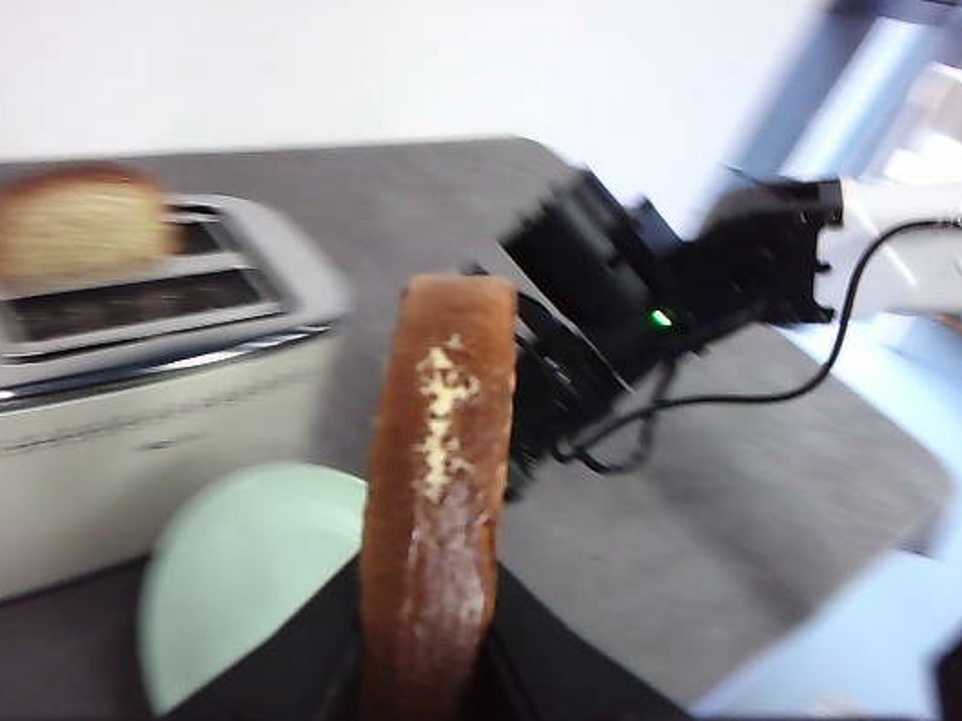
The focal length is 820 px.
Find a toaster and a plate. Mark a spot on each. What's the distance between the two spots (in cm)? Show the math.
Toaster: pixel (66, 414), depth ≈ 40.0 cm
Plate: pixel (236, 578), depth ≈ 48.6 cm
Offset in the image plane ≈ 11.7 cm
Depth offset = 48.6 - 40.0 = 8.6 cm
Total distance = √(offset in the image plane² + depth offset²) = √(11.7² + 8.6²) = 14.5 cm
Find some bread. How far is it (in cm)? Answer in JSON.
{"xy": [436, 485], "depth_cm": 9.2}
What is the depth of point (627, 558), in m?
0.666
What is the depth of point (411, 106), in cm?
113.7
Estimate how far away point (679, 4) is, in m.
1.337
